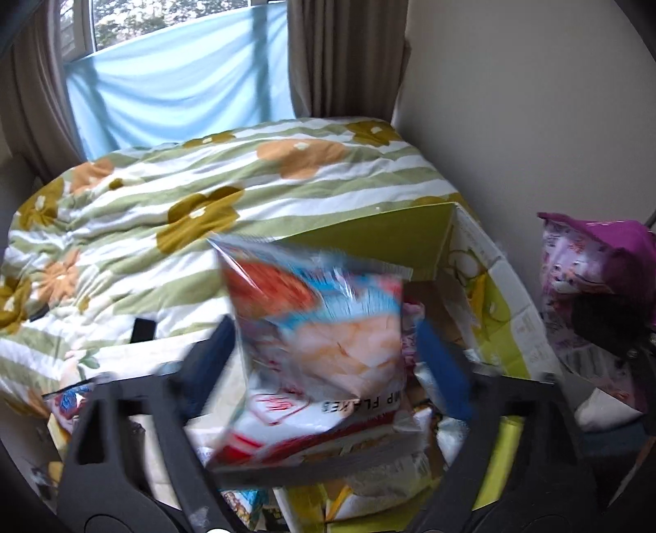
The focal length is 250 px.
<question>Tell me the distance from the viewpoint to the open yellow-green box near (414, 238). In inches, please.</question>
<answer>11.0 in from the camera.</answer>
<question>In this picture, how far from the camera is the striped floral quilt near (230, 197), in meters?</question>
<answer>It's roughly 0.701 m from the lens.</answer>
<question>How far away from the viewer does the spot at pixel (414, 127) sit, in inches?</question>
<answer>40.0 in, roughly.</answer>
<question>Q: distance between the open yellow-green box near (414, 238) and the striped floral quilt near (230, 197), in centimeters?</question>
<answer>approx 59.3 cm</answer>
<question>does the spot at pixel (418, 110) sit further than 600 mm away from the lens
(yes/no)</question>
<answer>yes</answer>
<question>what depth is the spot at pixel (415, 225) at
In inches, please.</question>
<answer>10.6 in.</answer>
